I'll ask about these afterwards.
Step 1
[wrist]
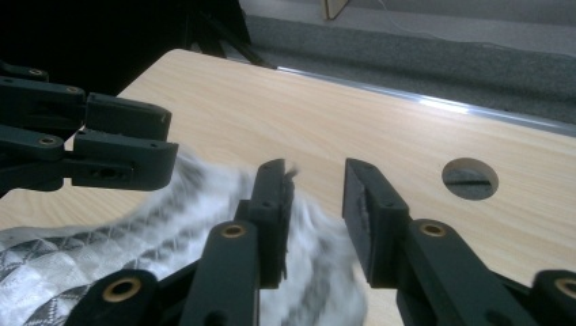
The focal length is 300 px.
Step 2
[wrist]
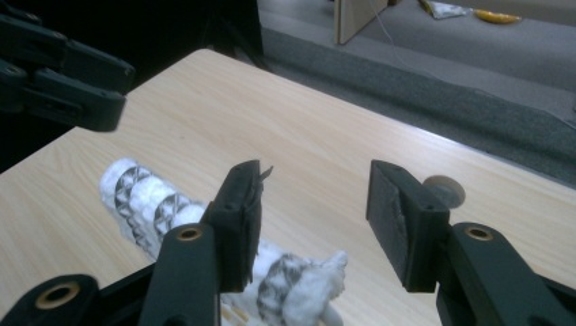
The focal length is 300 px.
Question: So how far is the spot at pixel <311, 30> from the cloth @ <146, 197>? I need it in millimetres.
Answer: 1956 mm

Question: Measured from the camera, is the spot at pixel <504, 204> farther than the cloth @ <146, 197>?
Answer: yes

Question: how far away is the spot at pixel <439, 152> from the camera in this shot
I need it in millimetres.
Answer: 398 mm

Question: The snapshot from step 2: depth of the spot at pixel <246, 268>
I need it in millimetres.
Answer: 78 mm

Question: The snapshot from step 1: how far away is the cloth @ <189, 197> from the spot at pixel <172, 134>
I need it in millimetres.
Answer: 127 mm

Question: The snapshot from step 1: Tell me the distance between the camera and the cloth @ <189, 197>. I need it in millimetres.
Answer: 348 mm

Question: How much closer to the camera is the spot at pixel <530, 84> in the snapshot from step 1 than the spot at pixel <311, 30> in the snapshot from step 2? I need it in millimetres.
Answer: 787 mm

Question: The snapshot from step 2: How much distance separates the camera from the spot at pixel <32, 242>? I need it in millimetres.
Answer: 372 mm

